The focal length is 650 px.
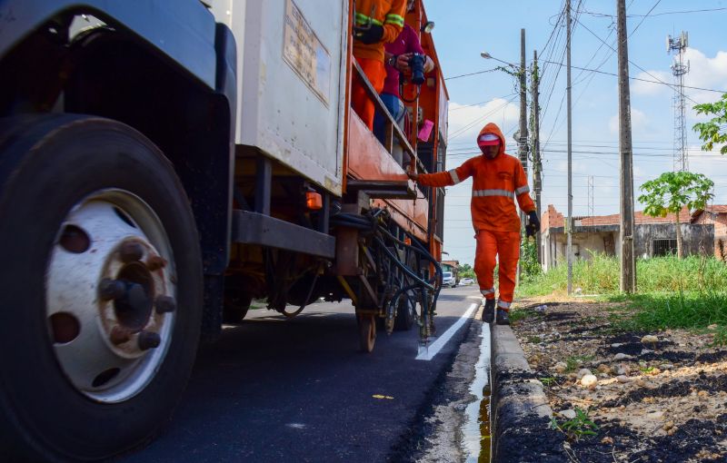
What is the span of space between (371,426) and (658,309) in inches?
181

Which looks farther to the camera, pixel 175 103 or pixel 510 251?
pixel 510 251

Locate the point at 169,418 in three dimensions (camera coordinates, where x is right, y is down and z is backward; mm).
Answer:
(-627, 603, -2094)

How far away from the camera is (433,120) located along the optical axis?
324 inches

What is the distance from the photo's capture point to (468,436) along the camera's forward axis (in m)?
3.09

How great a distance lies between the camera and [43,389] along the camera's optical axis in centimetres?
148

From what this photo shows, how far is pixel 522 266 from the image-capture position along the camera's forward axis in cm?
2467

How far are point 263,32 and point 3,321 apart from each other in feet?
5.25

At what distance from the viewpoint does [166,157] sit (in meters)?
2.25

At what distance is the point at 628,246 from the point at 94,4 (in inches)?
494

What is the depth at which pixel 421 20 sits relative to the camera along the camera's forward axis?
7180 millimetres

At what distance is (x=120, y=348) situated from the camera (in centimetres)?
180

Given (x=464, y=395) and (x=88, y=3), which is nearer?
(x=88, y=3)

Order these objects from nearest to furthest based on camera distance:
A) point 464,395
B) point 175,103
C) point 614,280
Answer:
point 175,103 < point 464,395 < point 614,280

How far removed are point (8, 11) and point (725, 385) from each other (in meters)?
3.16

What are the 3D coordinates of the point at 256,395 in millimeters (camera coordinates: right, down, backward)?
(-603, 927, -3662)

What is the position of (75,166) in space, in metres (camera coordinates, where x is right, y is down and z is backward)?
(-0.73, -0.16, -1.63)

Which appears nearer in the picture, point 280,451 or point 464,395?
point 280,451

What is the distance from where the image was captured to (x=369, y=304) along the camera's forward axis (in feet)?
16.4

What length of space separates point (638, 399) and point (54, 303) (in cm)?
254

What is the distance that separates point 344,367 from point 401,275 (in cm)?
116

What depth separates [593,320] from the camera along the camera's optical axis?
23.2ft

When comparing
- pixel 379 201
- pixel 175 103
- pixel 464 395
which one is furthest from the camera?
pixel 379 201
